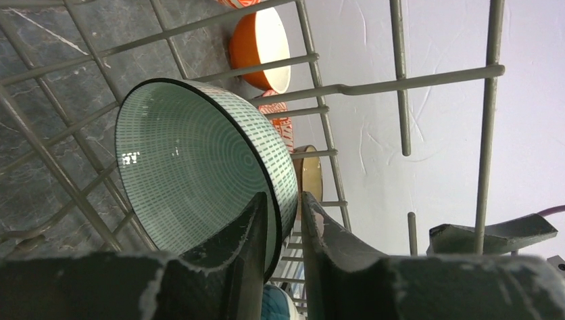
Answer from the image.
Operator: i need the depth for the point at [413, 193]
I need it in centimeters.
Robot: Approximately 59.3 centimeters.
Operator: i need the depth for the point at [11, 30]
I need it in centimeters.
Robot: Approximately 16.7 centimeters.
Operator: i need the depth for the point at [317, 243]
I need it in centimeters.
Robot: Approximately 8.2 centimeters.
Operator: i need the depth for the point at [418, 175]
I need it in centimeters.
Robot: Approximately 57.3 centimeters.
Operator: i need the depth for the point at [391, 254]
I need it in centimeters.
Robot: Approximately 67.1 centimeters.
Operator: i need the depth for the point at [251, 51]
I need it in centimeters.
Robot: Approximately 34.7 centimeters.
